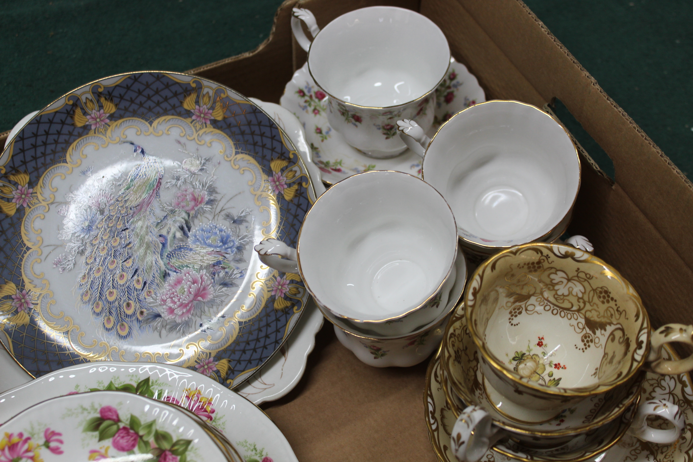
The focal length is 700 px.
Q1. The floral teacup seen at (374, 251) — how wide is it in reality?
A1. 8.7 centimeters

